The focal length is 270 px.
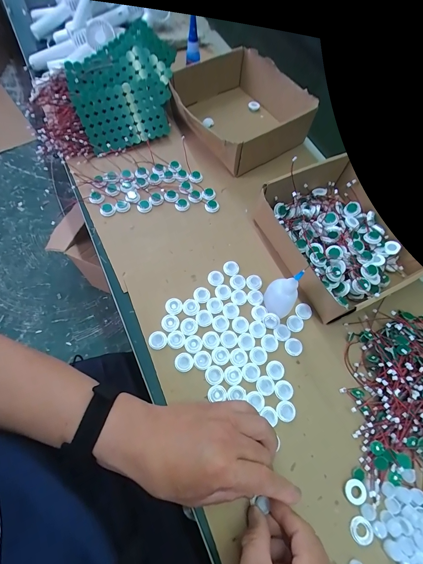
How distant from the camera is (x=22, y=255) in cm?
115.8

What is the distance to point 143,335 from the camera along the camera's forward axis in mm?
349

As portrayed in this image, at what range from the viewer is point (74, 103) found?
1.440 feet

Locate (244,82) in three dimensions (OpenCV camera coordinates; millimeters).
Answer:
(70, -418, 566)

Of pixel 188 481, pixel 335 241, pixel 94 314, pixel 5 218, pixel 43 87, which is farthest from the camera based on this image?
pixel 5 218

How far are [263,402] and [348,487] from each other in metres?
0.120

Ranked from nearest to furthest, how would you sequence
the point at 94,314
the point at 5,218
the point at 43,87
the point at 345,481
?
the point at 345,481 → the point at 43,87 → the point at 94,314 → the point at 5,218

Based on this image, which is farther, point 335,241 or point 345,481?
point 335,241

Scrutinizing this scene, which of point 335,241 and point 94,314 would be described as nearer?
point 335,241

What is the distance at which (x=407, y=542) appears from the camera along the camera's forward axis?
0.899 ft

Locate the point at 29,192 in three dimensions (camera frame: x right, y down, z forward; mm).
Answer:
(-877, -432, 1306)

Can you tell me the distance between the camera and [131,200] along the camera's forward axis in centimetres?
43.5

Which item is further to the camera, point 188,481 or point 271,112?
point 271,112

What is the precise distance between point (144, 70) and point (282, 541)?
0.669 meters

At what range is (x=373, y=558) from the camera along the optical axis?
0.274 m

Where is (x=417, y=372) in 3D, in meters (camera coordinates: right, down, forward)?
(0.243, 0.107, 0.318)

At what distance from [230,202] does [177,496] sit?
0.394 meters

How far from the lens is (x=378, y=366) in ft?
1.123

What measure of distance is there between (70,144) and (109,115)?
0.264 feet

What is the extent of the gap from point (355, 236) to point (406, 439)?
0.261 metres

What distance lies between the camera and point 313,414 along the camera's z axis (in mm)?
330

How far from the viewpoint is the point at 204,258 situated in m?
0.404

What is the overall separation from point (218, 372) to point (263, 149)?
0.364 metres
